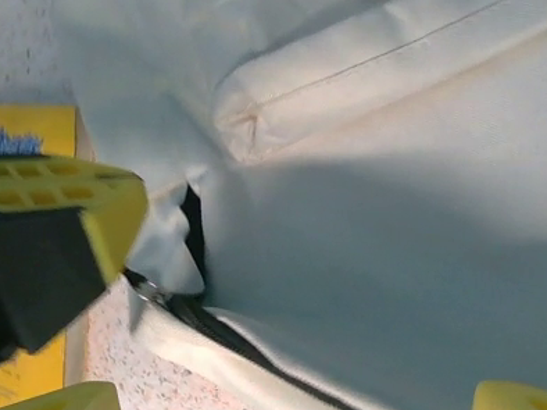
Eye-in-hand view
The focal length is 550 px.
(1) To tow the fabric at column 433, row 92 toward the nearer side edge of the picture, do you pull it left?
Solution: no
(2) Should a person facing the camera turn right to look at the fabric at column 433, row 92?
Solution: no
